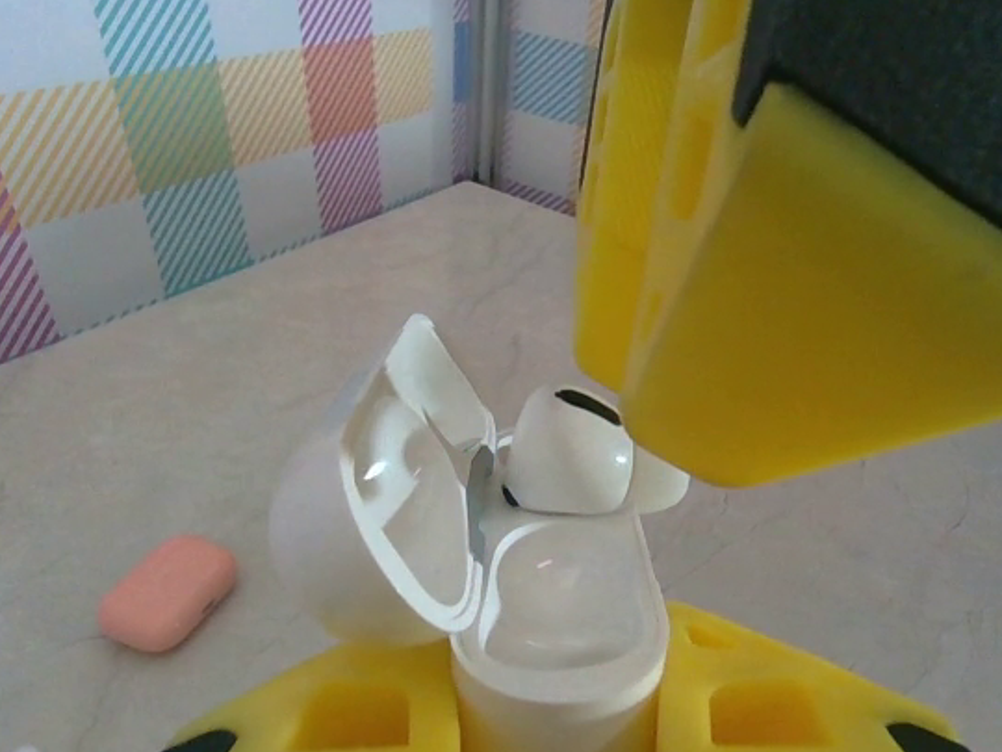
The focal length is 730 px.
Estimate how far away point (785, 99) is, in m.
0.04
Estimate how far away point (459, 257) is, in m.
0.70
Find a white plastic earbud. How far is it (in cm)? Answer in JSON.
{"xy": [568, 465], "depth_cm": 8.3}
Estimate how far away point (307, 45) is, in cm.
64.9
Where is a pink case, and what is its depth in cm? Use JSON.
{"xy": [184, 576], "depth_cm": 35.1}
